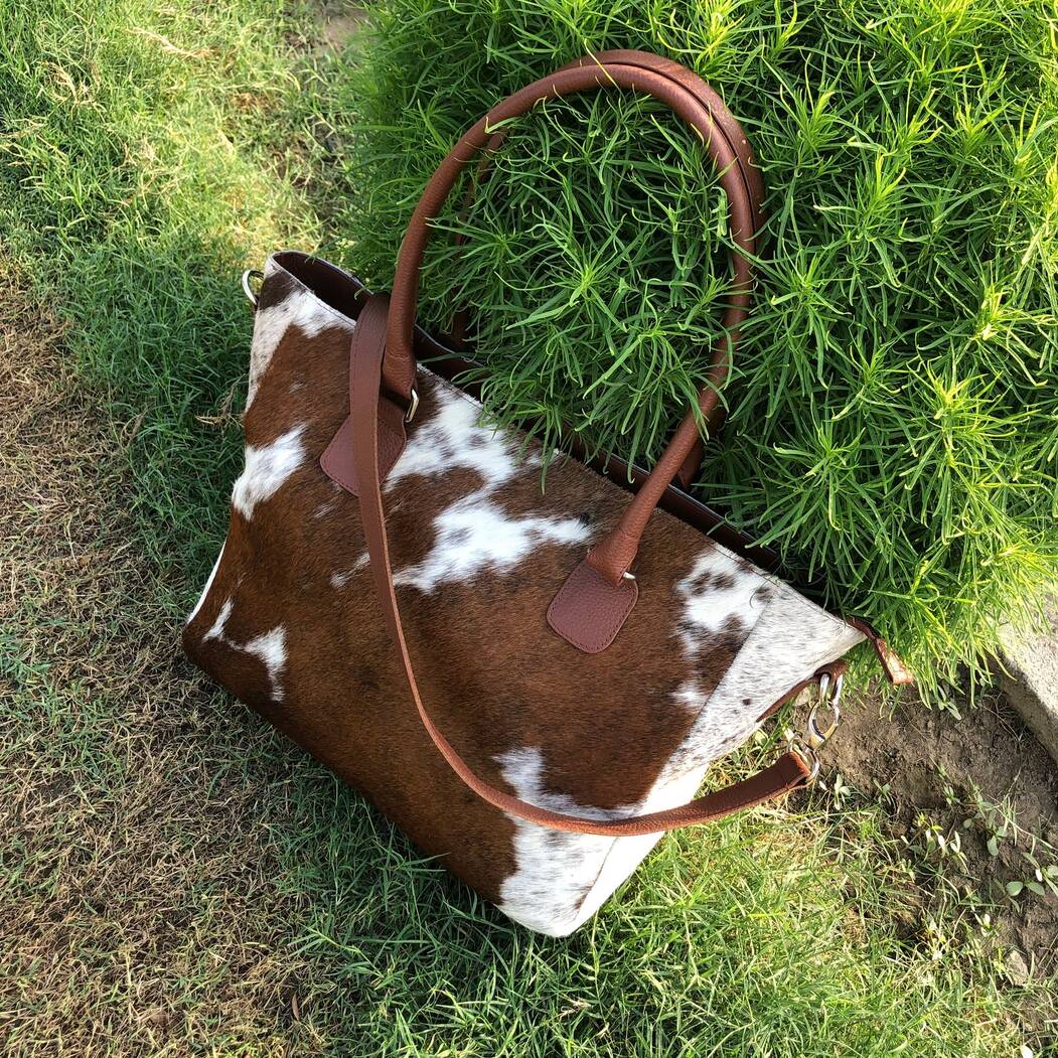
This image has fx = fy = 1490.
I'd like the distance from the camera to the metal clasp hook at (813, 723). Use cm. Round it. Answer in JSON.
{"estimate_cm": 96}

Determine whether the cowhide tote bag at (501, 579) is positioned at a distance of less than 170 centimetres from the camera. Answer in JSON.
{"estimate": true}

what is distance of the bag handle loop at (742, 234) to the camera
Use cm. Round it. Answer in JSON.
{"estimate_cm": 84}

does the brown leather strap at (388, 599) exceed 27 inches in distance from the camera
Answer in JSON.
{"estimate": true}

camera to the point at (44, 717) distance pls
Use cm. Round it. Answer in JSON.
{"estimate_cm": 109}

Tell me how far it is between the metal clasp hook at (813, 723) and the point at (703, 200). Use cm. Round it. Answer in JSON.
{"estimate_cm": 34}

